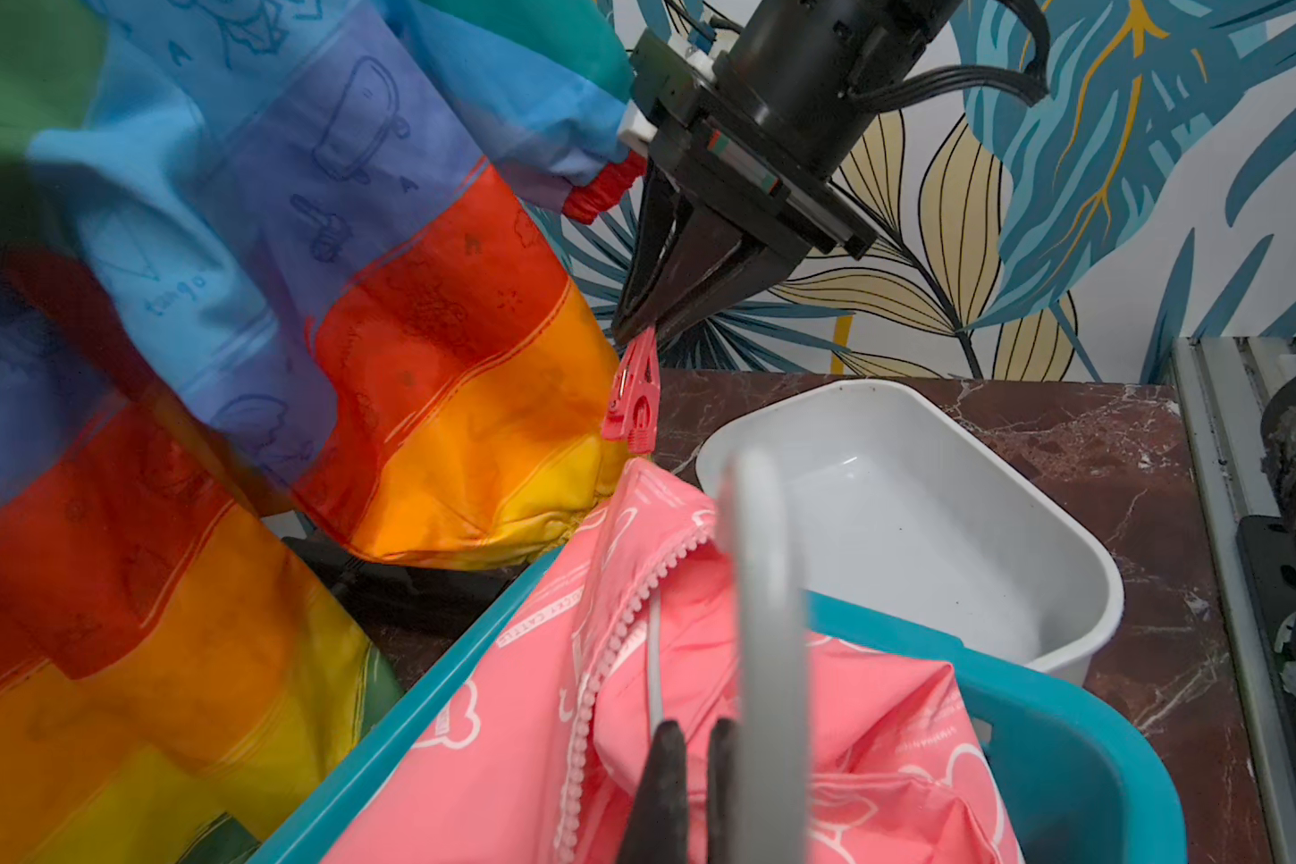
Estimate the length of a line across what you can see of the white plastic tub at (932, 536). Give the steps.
Physical span ~ 24.9 cm
Opposite edges: (761, 410), (1088, 665)
Apparent span = sqrt((1088 - 761)**2 + (665 - 410)**2) = 415 px
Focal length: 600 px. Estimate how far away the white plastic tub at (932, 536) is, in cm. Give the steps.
Depth = focal length * physical span / apparent span = 600 * 24.9 / 415 = 36.0 cm
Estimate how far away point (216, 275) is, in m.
0.16
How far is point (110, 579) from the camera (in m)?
0.19
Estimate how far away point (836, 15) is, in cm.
19.4
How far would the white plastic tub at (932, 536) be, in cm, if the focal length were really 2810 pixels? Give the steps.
Depth = focal length * physical span / apparent span = 2810 * 24.9 / 415 = 168.6 cm
